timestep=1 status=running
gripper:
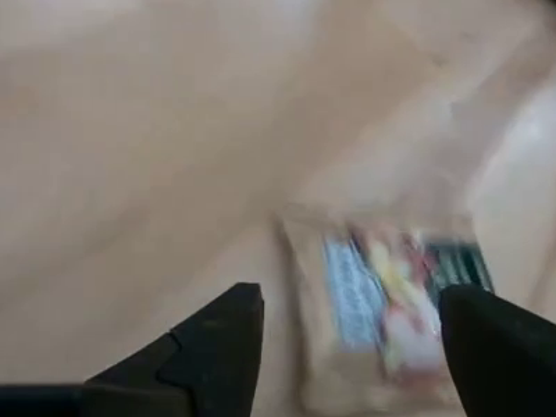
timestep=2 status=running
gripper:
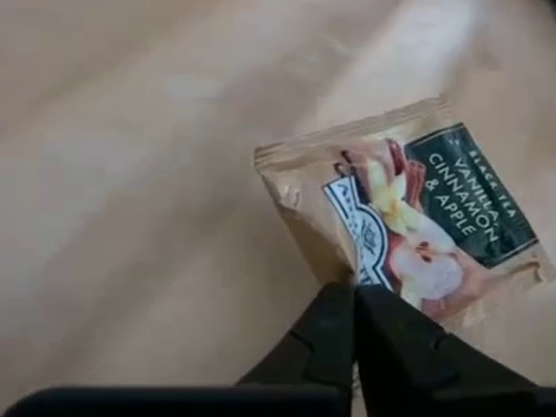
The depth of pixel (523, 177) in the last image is 0.21 m.
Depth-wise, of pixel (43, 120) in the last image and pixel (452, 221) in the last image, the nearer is pixel (43, 120) in the last image.
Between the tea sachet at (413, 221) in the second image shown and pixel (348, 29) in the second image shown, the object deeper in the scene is pixel (348, 29) in the second image shown.
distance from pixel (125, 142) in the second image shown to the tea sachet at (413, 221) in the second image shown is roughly 0.08 m
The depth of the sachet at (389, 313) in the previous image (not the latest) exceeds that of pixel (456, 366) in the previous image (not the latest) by 0.04 m.
